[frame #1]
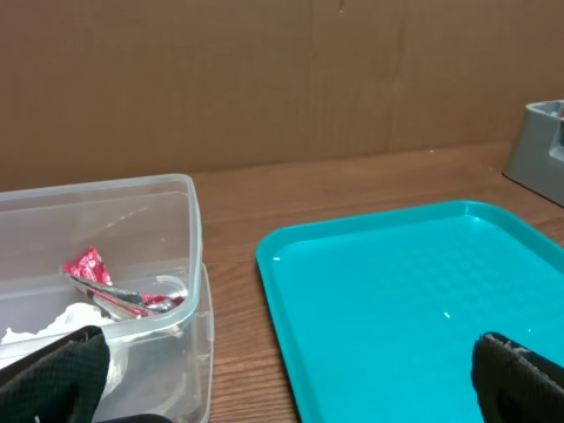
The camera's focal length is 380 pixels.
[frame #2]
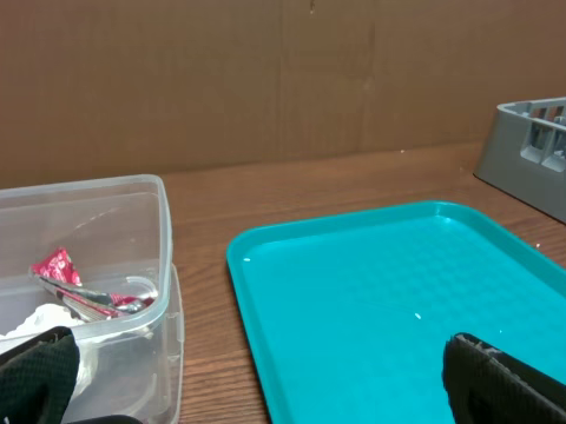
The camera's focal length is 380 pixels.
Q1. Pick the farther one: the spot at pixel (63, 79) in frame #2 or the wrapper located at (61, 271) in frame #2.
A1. spot at pixel (63, 79) in frame #2

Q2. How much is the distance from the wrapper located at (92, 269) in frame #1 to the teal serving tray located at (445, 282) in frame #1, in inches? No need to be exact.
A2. 13

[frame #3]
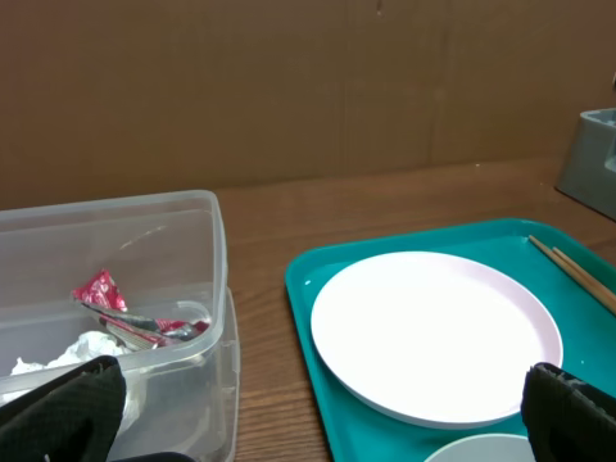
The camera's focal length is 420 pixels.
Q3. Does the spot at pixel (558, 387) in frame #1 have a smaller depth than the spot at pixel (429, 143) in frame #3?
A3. Yep

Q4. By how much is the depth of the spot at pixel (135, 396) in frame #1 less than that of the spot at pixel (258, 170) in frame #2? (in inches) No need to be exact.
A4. 14

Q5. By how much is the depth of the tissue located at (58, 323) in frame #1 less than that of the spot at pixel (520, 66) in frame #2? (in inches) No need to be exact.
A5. 15

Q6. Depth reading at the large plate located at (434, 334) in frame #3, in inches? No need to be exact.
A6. 13

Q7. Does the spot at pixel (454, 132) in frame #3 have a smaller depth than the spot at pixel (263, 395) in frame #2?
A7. Nope

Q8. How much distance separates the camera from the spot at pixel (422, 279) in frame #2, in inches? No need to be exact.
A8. 15

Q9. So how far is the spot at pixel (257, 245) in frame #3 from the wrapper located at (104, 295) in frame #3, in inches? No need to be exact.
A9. 7

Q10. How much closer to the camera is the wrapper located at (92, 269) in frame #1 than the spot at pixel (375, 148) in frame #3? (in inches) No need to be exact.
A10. 11

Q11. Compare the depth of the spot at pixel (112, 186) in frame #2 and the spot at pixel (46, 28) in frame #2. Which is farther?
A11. spot at pixel (46, 28) in frame #2

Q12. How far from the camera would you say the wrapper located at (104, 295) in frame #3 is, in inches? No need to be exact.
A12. 13

